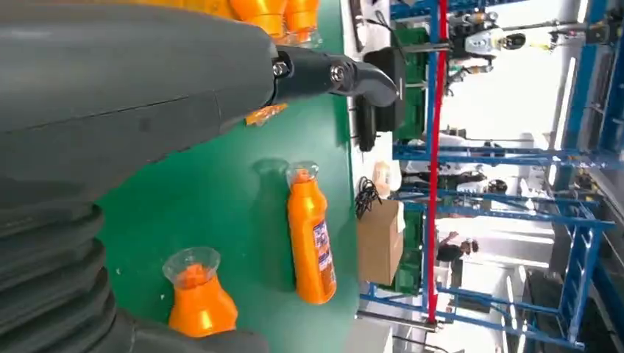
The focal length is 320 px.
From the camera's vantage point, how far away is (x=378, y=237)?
0.916m

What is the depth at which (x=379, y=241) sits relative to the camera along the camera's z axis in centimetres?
92.0

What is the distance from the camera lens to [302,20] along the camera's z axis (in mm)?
479
